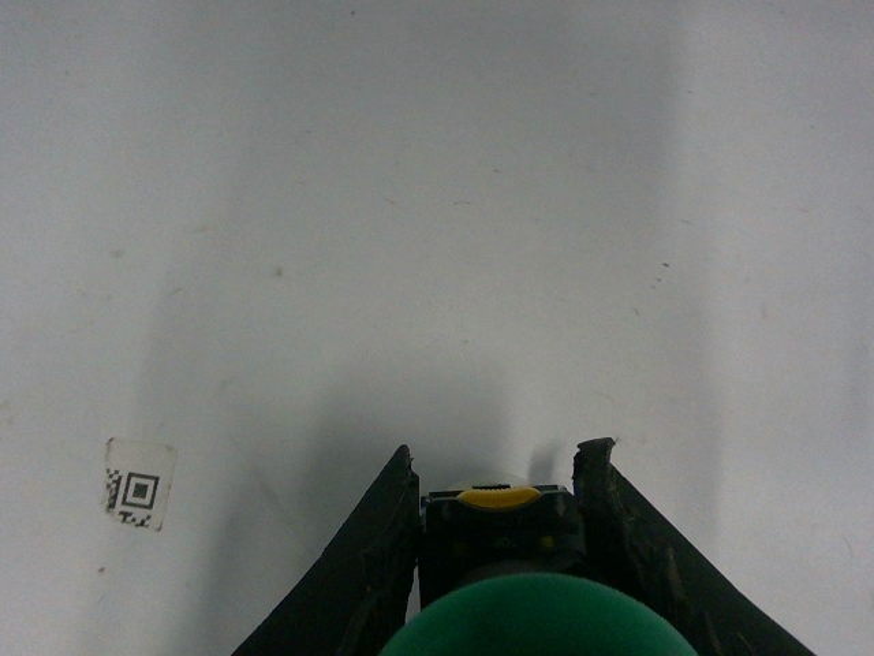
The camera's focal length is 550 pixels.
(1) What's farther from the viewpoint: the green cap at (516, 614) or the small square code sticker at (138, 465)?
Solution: small square code sticker
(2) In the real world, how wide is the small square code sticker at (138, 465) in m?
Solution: 0.015
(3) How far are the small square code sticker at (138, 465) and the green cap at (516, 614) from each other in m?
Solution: 0.101
